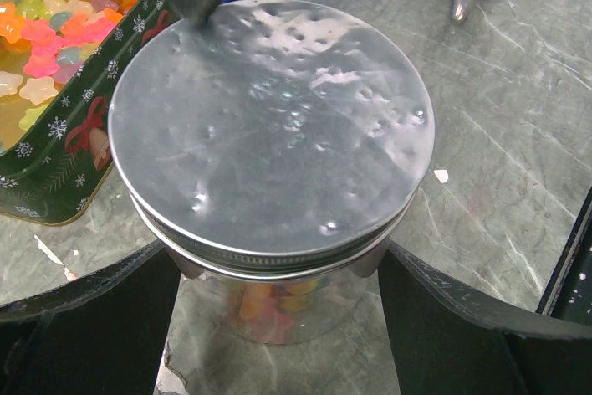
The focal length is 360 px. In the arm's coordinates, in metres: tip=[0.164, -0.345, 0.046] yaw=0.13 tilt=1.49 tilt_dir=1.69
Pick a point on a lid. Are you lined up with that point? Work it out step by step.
Lid: at (271, 121)
Spot straight below the gripper: (281, 245)
Gap right in the picture ≈ -0.003 m
Gap up in the picture ≈ -0.003 m
Picture right, in the arm's axes = (cos(yaw), sin(yaw)) = (cos(0.13), sin(0.13)) = (0.992, 0.130)
Picture up, in the arm's axes = (-sin(yaw), cos(yaw)) = (-0.130, 0.992)
Move = gap right · picture right + gap up · picture up = -0.003 · (0.992, 0.130) + (-0.003) · (-0.130, 0.992) = (-0.003, -0.003) m
Goal = tip + move = (0.164, -0.345) + (-0.003, -0.003) = (0.161, -0.348) m
Distance to move = √((-0.003)² + (-0.003)²) = 0.004 m
Lined up (within 0.02 m)? 0.004 < 0.02, so yes
